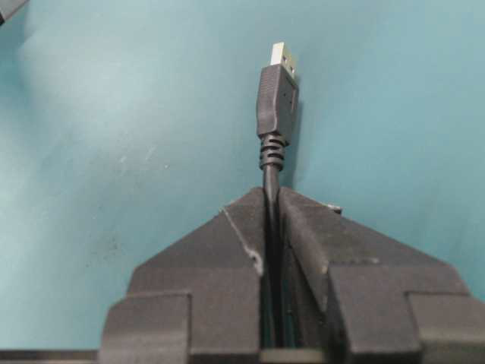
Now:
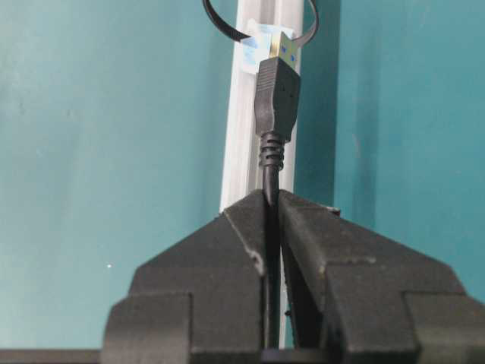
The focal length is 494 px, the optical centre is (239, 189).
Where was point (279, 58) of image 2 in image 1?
moved
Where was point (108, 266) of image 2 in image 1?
out of view
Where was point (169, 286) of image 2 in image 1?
on the gripper
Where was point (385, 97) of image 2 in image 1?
out of view
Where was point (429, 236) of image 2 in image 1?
out of view
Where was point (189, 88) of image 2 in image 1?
out of view
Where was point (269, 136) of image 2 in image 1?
moved
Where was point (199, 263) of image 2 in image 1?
on the gripper
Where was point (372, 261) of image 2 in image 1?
on the gripper
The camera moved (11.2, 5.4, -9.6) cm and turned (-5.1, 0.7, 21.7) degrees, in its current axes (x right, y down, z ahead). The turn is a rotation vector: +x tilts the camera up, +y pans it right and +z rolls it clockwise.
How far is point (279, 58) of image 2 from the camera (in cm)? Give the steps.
Match in image 1: it moved, so can't triangulate
Depth ≈ 16.1 cm
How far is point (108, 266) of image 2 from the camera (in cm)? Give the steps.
Match in image 1: out of view, so can't triangulate
Depth ≈ 22.1 cm
